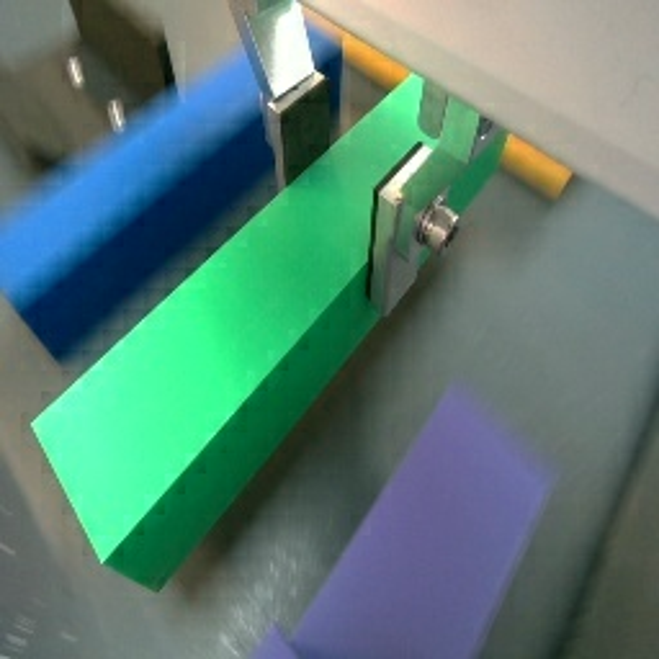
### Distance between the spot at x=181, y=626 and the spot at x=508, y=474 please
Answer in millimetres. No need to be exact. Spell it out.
One hundred nineteen millimetres.

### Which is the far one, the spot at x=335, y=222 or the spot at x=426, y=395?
The spot at x=426, y=395.

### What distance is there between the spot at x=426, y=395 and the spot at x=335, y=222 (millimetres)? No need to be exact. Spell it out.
Seventy-eight millimetres.

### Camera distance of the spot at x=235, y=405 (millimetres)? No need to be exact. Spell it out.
One hundred thirteen millimetres.

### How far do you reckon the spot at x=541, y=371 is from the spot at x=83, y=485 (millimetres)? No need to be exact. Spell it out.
One hundred eighty-seven millimetres.

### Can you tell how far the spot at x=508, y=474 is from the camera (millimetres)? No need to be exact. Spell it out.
One hundred millimetres.

